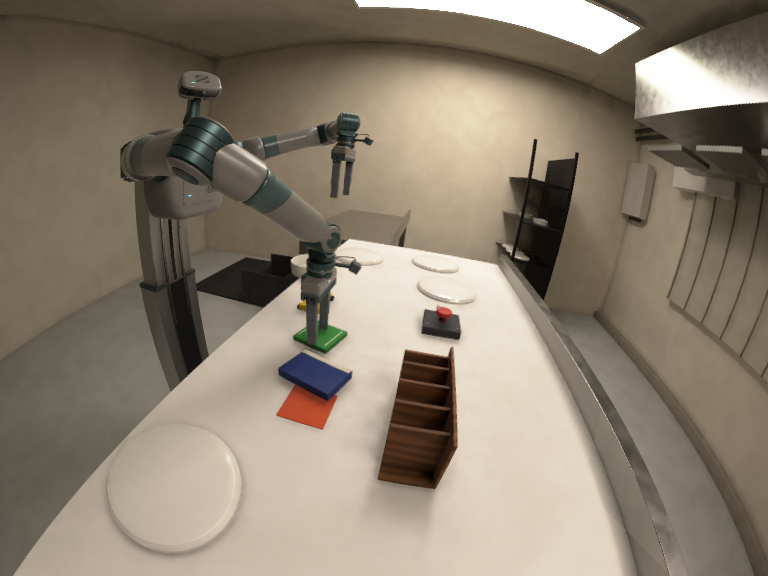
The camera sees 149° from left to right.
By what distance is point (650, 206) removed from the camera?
2433 mm

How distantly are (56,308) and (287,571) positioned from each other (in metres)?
3.53

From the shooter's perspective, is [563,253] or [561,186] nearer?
[561,186]

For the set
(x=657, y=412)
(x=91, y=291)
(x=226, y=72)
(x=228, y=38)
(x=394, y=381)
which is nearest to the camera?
(x=394, y=381)

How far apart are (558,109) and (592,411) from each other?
143.12 inches

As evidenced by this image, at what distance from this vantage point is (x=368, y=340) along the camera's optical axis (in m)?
0.81

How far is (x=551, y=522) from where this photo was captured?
322 millimetres

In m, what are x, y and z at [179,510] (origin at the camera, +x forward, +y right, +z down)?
(0.260, -0.297, 0.323)

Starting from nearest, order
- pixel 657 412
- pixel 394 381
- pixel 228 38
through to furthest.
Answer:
pixel 394 381
pixel 657 412
pixel 228 38

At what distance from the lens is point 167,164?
1.181 feet

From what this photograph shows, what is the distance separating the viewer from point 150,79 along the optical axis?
2.06 meters

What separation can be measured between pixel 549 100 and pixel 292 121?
3.26 meters

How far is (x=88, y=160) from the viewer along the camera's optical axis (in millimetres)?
1698

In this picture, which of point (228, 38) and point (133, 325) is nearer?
point (133, 325)

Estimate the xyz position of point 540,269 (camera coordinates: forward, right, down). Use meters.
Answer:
(2.943, 1.753, -0.207)

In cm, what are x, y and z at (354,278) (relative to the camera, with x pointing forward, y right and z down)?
(122.5, -12.4, -4.0)

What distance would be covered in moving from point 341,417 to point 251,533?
0.29 metres

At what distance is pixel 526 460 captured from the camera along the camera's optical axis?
45.7cm

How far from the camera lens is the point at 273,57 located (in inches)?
114.65

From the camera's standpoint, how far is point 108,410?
45.20 inches

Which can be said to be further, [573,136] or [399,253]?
[573,136]

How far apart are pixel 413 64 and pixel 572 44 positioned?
6.080 feet

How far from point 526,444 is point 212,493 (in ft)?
1.92
